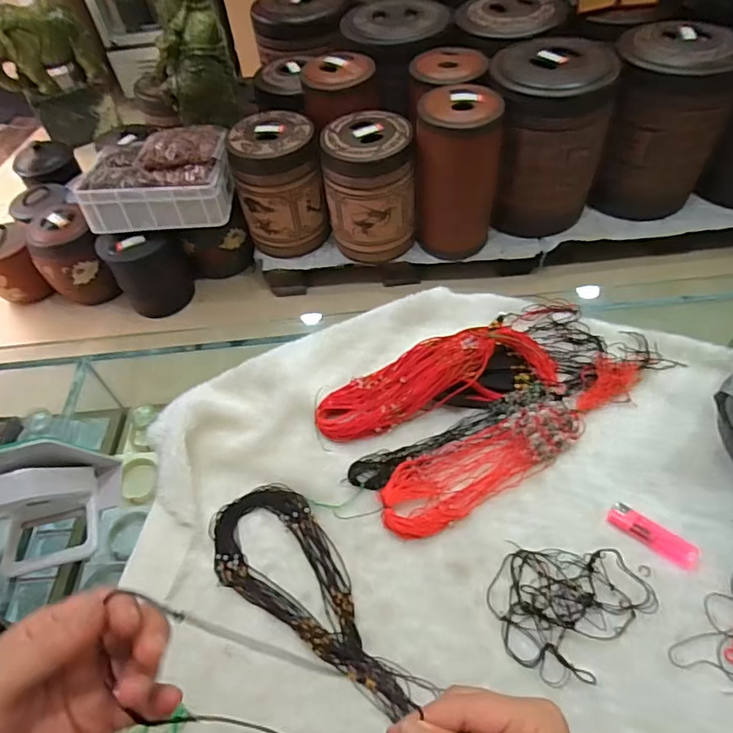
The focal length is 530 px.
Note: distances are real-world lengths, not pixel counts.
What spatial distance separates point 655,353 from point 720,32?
1407 millimetres

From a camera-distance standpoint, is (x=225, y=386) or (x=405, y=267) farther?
(x=405, y=267)

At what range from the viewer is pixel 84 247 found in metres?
1.874

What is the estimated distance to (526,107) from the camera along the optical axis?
5.142ft

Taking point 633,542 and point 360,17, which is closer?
point 633,542

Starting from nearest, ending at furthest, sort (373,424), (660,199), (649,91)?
(373,424), (649,91), (660,199)

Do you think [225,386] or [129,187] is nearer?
[225,386]

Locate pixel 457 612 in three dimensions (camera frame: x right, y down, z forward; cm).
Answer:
(8.3, 22.4, 48.5)

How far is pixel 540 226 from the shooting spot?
180.7 cm

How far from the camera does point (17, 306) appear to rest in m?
2.050

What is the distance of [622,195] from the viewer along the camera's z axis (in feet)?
5.934

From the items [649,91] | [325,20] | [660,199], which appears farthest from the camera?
[325,20]

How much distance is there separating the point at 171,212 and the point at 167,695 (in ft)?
5.600

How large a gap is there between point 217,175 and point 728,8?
1655 mm

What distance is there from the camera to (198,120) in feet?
6.066

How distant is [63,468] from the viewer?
546 mm

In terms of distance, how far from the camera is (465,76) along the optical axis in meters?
1.665

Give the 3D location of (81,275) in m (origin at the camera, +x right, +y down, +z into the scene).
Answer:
(-1.026, -0.327, 1.922)

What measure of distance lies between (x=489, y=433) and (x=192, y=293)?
1.728 meters

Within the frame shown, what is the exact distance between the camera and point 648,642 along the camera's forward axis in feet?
1.507

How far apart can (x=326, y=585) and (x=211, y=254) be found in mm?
1681

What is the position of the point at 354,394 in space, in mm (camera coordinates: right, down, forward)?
(-14, 33, 618)

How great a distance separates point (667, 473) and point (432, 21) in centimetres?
184.7
